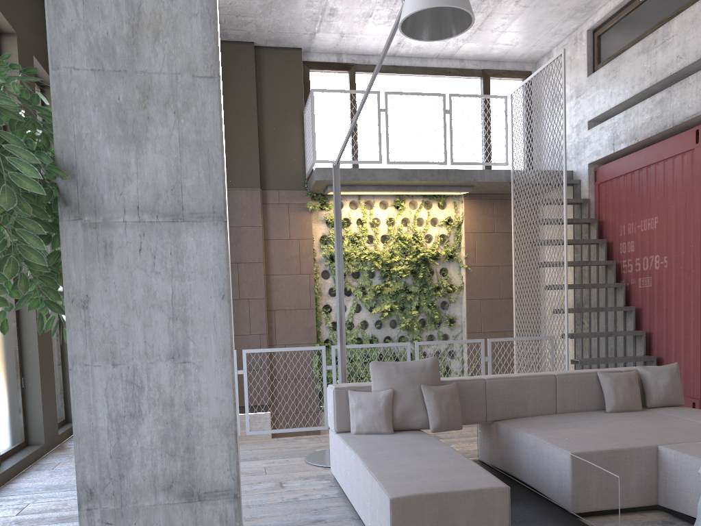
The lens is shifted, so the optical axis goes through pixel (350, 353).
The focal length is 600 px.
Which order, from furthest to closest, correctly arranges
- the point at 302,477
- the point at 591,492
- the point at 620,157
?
the point at 620,157 → the point at 302,477 → the point at 591,492

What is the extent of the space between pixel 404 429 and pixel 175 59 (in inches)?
135

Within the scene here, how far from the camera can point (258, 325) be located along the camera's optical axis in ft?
27.7

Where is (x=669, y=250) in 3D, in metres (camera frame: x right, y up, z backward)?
(3.62, 1.17, -6.81)

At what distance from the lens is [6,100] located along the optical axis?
141 cm

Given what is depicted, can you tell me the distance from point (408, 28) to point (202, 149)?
2.60 m

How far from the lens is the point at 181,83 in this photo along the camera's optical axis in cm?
151

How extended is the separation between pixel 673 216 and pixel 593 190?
5.16 ft

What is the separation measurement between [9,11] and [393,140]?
505 centimetres

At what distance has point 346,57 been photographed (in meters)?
8.73

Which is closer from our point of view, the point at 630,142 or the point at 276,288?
the point at 630,142

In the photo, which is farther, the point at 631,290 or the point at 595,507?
the point at 631,290

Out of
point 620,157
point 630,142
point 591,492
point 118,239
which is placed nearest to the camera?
point 118,239

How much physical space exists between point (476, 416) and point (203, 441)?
3.56 meters

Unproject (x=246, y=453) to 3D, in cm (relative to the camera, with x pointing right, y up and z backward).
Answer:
(-103, -100, -598)

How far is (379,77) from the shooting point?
8.86 meters

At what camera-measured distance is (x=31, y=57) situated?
6421mm

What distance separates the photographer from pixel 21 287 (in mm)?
1486

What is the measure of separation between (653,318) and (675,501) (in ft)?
13.0

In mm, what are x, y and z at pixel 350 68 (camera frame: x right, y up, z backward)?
(5, 4146, -8747)

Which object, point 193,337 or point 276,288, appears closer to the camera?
point 193,337

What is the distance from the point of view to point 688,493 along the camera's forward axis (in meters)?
3.62

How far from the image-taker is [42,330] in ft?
5.13
